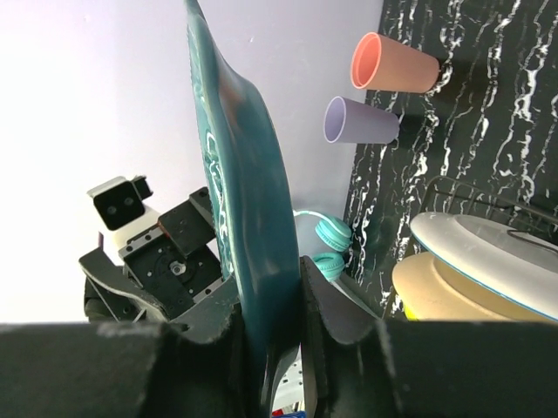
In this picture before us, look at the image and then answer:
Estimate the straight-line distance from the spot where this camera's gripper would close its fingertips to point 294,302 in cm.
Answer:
3.9

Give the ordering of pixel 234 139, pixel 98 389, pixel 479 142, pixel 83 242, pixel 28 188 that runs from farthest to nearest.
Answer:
pixel 83 242 > pixel 28 188 > pixel 479 142 > pixel 234 139 > pixel 98 389

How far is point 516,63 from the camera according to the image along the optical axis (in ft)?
1.45

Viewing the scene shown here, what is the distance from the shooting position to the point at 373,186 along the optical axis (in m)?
0.74

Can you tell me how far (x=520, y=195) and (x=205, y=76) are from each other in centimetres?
46.5

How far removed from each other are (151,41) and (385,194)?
54.7cm

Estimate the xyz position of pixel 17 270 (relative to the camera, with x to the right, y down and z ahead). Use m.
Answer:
(-0.551, 0.120, 0.700)

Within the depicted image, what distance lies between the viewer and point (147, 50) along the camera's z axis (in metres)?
0.65

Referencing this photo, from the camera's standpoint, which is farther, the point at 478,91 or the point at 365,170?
the point at 365,170

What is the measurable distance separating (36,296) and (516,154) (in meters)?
0.92

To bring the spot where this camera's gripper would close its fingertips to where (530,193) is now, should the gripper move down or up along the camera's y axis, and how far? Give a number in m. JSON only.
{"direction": "up", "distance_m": 0.043}

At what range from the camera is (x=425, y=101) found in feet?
1.97

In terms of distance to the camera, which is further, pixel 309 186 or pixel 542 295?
pixel 309 186

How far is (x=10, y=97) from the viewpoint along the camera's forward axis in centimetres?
60.9

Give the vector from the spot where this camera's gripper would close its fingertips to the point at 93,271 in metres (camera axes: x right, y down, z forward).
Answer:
(-0.154, 0.029, 0.131)

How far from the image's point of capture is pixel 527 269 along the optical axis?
25.2 centimetres

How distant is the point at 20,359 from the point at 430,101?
25.90 inches

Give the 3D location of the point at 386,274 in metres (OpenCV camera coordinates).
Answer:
(0.207, 0.124, 0.679)

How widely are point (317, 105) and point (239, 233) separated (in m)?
0.73

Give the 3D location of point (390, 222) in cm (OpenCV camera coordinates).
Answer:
(21.4, 1.9, 67.8)

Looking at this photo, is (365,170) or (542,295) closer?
(542,295)

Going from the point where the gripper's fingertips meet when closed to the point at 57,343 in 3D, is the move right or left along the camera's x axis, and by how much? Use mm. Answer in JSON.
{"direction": "left", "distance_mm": 20}

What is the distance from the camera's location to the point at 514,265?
25.5cm

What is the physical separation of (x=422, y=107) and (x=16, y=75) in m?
0.73

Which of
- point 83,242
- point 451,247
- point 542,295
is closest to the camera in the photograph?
point 542,295

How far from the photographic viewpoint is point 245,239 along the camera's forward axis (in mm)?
96

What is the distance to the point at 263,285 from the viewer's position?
100 mm
